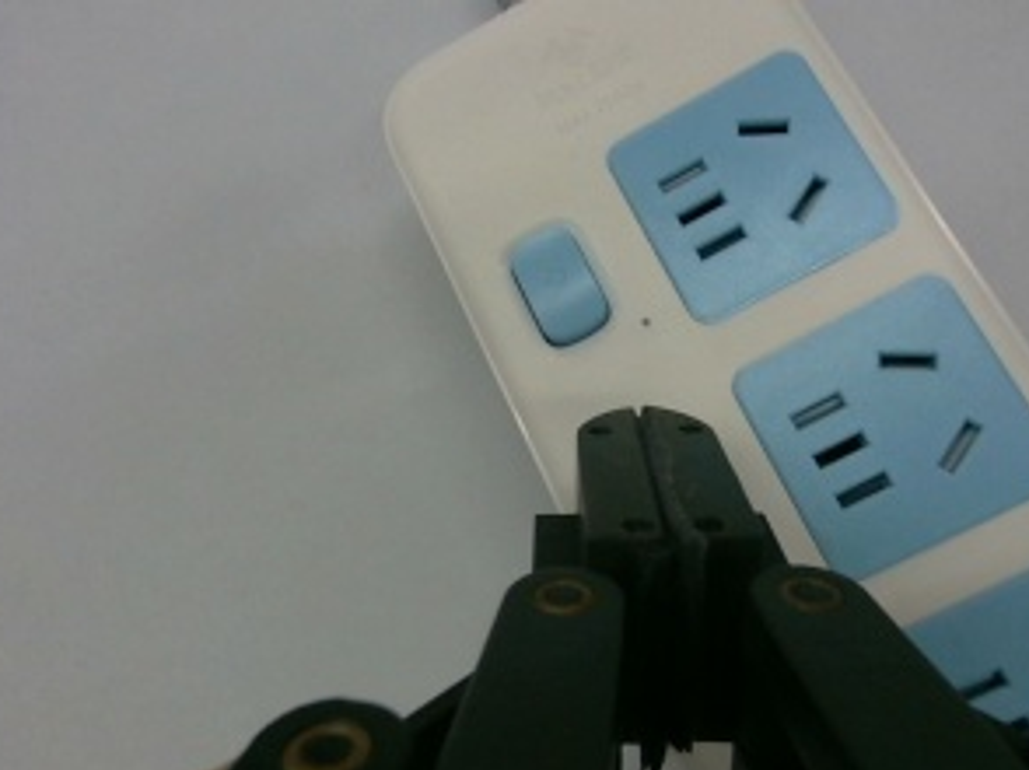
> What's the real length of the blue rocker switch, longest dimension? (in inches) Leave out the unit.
0.7
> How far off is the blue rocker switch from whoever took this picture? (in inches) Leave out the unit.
4.7
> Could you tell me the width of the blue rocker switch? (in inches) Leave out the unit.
0.4
